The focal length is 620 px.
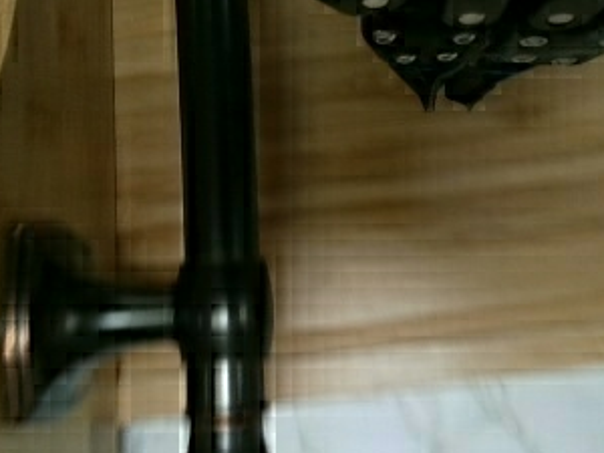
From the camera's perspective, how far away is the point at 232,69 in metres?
0.183

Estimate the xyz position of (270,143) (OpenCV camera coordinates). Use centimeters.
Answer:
(-1.2, -3.2, 24.4)

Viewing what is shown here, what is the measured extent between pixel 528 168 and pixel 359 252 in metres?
0.073

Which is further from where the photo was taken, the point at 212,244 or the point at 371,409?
the point at 371,409

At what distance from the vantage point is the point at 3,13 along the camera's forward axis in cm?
16.9

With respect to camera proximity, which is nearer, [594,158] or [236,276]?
[236,276]

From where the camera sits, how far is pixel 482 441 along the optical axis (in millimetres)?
234

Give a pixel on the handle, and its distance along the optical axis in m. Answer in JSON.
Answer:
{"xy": [214, 184], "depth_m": 0.176}

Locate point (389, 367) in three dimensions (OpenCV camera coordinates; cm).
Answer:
(3.3, 5.3, 23.2)

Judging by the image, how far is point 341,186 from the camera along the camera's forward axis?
241 millimetres

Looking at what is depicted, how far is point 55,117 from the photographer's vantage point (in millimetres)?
192

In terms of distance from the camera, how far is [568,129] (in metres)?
0.238

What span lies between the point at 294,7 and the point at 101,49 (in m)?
0.077

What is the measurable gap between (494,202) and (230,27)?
11.9cm

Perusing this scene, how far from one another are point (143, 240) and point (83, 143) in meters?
0.045

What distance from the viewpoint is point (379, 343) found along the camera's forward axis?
9.17 inches

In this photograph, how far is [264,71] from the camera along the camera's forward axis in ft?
0.811

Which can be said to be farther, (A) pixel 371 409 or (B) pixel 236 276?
(A) pixel 371 409
